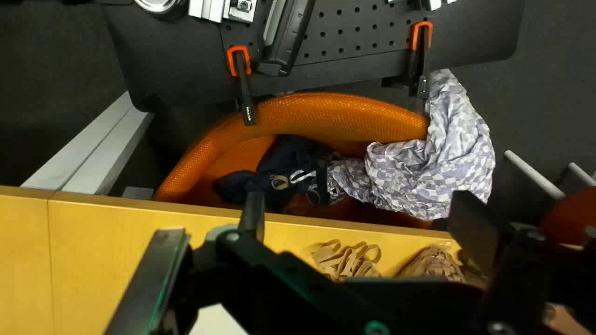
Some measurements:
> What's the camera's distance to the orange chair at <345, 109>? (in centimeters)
around 55.3 centimeters
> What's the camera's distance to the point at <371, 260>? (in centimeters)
around 68.2 centimeters
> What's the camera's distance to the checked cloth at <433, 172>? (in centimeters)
around 54.6 centimeters
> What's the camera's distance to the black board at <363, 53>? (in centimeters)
around 51.7 centimeters
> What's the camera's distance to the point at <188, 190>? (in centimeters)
around 70.1 centimeters
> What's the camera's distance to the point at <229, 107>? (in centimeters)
around 132.4 centimeters
